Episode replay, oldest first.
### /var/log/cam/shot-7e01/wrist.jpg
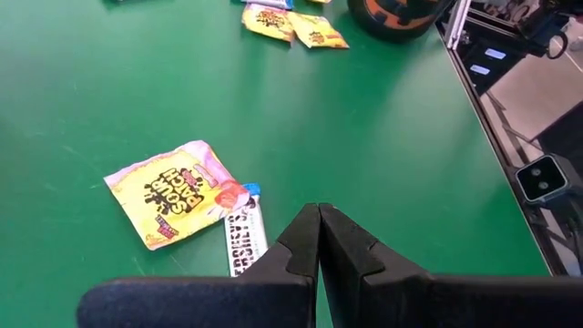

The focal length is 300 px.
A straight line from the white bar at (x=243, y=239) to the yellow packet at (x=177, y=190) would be 6.0 cm long.
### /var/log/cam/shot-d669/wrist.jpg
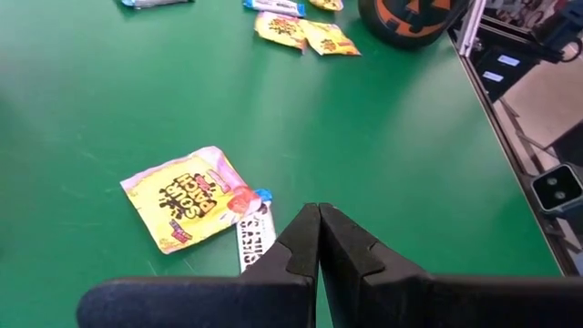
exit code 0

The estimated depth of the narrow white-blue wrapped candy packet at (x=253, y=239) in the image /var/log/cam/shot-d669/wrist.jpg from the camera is 21.7 cm.
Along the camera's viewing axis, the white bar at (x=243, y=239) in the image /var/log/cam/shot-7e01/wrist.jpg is 21.3 cm out.
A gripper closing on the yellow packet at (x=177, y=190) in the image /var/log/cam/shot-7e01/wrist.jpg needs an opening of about 7.7 cm.
